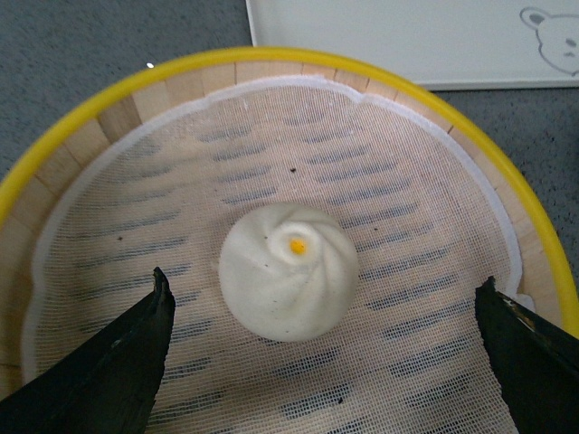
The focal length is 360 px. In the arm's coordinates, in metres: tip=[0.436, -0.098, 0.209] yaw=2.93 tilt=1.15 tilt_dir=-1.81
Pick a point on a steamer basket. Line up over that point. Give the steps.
Steamer basket: at (31, 190)
Where the gripper would land: (304, 338)
Error right in the image ≈ -0.105 m
Error up in the image ≈ 0.045 m
Image right, in the arm's axes = (cos(yaw), sin(yaw)) = (cos(2.93), sin(2.93)) = (-0.978, 0.210)
Image up, in the arm's axes = (-sin(yaw), cos(yaw)) = (-0.210, -0.978)
Move = error right × image right + error up × image up = -0.105 × (-0.978, 0.210) + 0.045 × (-0.210, -0.978) = (0.093, -0.066) m
Target = tip + move = (0.436, -0.098) + (0.093, -0.066) = (0.529, -0.164) m
Distance to move = √(0.093² + (-0.066)²) = 0.114 m
Lined up already (within 0.02 m)? 0.114 ≥ 0.02, so no
